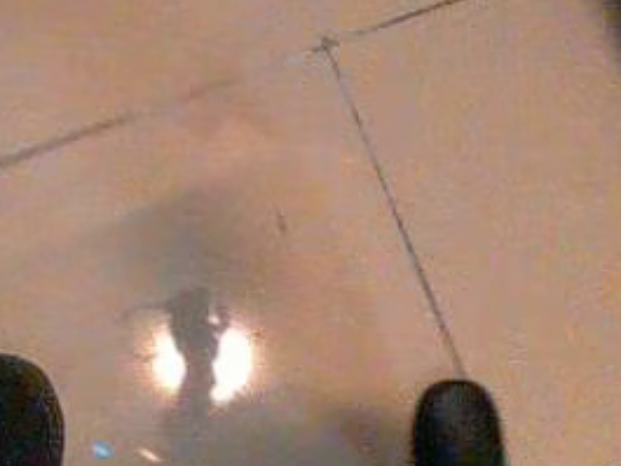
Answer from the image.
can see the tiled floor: Yes.
